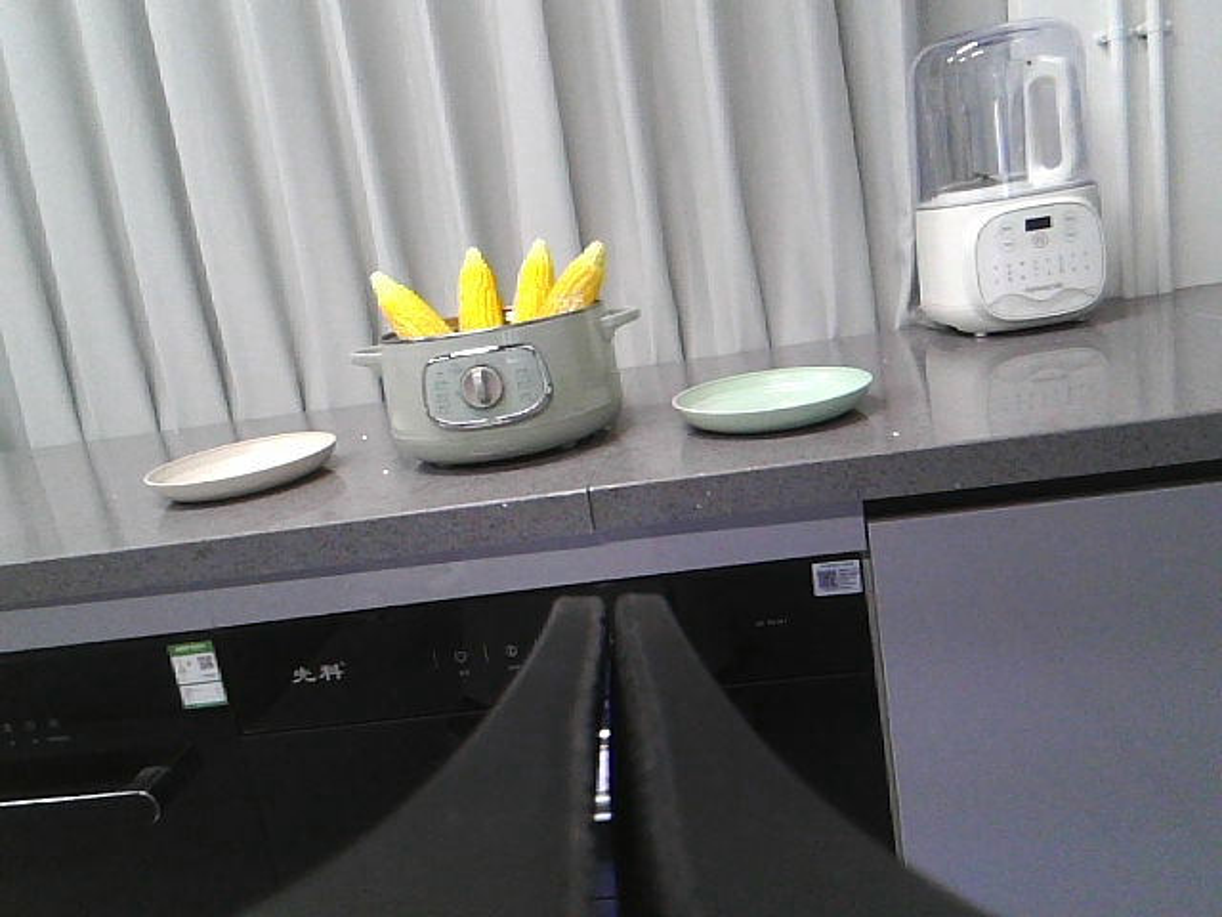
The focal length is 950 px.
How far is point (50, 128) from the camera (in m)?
1.436
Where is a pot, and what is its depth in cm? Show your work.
Position in the image: (531, 386)
Edges: (389, 407), (617, 369)
Size in the image = √((617 - 389)² + (407 - 369)²) = 231 px
Real size ≈ 23.3 cm
Depth = focal length · real size / size in the image = 950 · 23.3 / 231 = 95.8 cm
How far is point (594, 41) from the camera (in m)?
1.347
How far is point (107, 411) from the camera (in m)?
1.532
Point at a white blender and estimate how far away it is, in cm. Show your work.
Position in the image: (1012, 256)
Edges: (917, 186), (1088, 167)
Size in the image = √((1088 - 917)² + (186 - 167)²) = 172 px
Real size ≈ 21.9 cm
Depth = focal length · real size / size in the image = 950 · 21.9 / 172 = 121.0 cm
